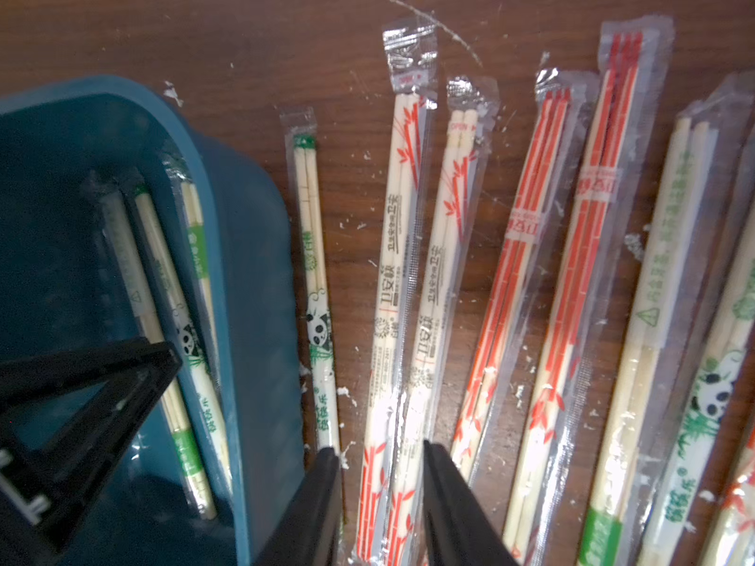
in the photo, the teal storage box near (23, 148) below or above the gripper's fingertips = Above
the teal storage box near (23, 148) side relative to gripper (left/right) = Left
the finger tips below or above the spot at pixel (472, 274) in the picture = Below
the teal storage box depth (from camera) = 15 cm
